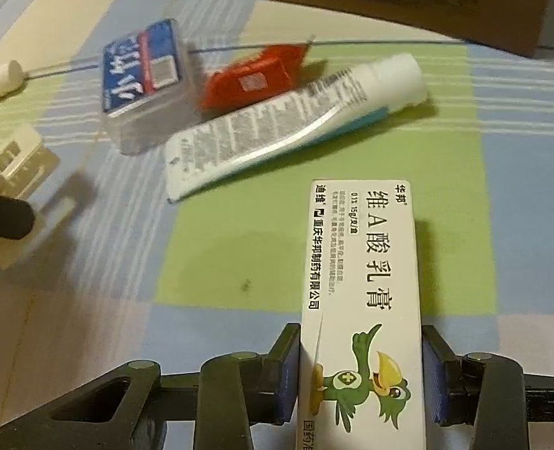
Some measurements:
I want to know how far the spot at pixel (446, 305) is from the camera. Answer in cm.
17.6 cm

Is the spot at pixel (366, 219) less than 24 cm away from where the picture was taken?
yes

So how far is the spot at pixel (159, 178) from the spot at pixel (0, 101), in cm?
21.3 cm

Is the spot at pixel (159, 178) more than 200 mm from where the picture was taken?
yes

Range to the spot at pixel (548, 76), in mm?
228 mm

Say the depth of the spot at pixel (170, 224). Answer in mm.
229 mm

